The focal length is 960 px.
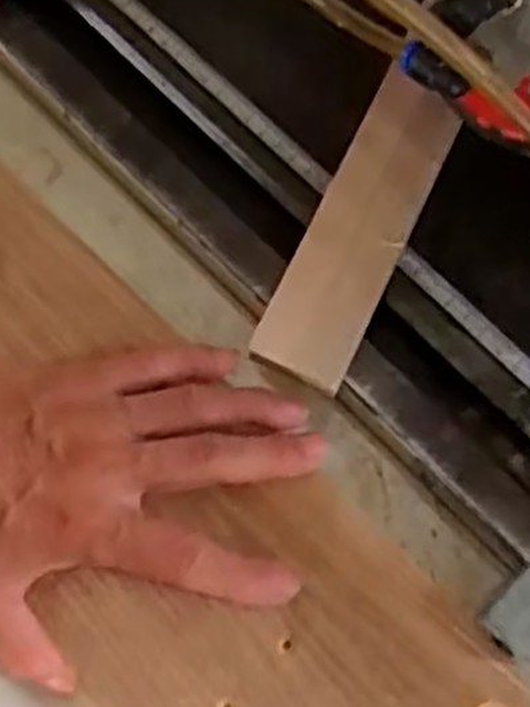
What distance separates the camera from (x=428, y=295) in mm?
416

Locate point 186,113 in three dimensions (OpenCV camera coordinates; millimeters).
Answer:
(-37, -113, 452)

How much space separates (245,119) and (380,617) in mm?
228

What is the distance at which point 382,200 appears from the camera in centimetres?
41.3

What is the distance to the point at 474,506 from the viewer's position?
390mm

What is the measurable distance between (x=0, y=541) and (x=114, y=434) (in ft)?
0.184

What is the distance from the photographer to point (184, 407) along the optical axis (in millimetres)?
383

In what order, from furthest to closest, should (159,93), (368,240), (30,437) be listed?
(159,93) → (368,240) → (30,437)

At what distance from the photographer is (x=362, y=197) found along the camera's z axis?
0.416 meters

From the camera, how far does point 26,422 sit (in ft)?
1.205

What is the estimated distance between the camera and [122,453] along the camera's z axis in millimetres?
368

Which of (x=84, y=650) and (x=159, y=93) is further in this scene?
(x=159, y=93)

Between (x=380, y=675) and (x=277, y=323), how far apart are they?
5.66 inches

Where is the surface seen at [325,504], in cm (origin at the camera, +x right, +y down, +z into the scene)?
(2.5, 6.0, 38.9)

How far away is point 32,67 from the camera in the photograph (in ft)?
1.519

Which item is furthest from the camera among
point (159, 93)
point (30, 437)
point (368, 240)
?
point (159, 93)

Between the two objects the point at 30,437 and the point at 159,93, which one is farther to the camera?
the point at 159,93

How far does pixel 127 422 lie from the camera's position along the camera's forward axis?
0.378 metres

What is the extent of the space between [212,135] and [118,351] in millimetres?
118

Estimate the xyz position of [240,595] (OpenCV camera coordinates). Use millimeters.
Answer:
(-9, 91, 366)

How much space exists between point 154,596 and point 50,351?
110mm

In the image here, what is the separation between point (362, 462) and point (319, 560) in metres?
0.055

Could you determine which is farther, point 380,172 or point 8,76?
point 8,76
